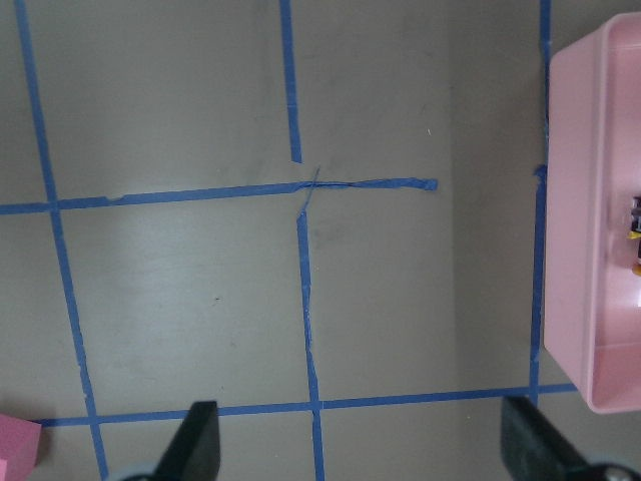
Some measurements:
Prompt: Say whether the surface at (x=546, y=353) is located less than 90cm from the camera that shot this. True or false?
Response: true

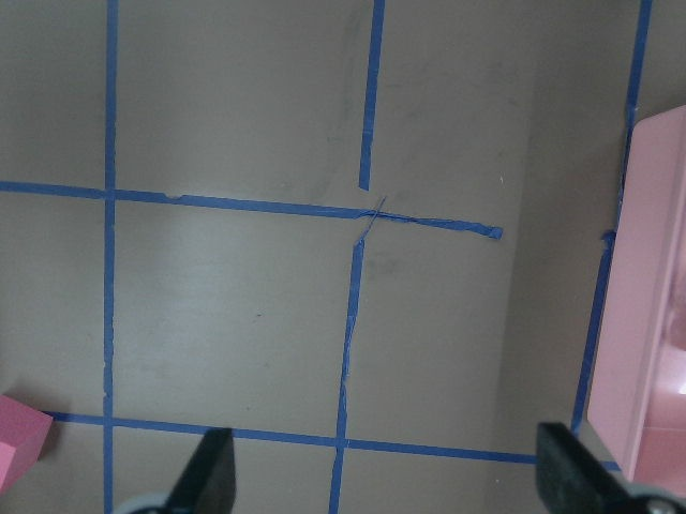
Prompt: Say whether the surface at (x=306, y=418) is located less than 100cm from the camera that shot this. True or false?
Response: true

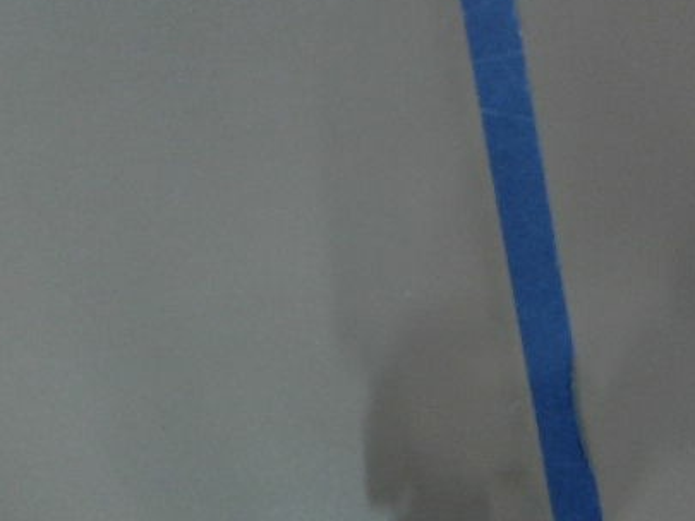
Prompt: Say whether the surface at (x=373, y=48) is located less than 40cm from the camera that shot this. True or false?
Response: true

